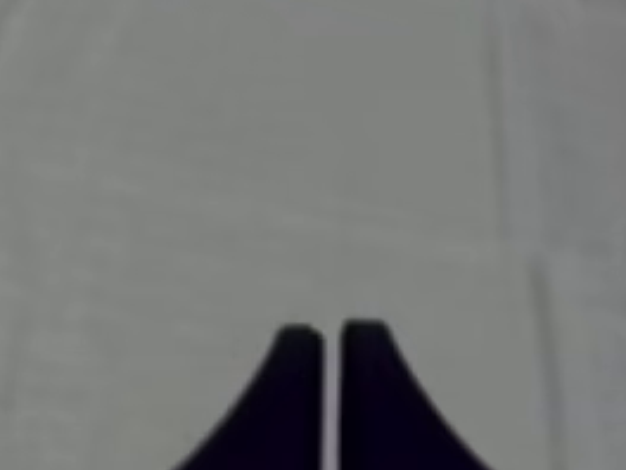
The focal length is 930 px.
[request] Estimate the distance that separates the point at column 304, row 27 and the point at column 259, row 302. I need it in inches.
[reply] Around 6.0in, point to point.
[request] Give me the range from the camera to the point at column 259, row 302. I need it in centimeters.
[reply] The depth is 31.6cm.
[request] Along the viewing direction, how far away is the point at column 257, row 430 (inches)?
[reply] The camera is 3.3in from the point at column 257, row 430.
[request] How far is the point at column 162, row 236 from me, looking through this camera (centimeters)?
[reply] Roughly 32.7cm from the viewpoint.
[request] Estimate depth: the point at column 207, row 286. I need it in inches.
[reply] I'd say 12.5in.
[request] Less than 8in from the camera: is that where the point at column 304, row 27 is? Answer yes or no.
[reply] No.
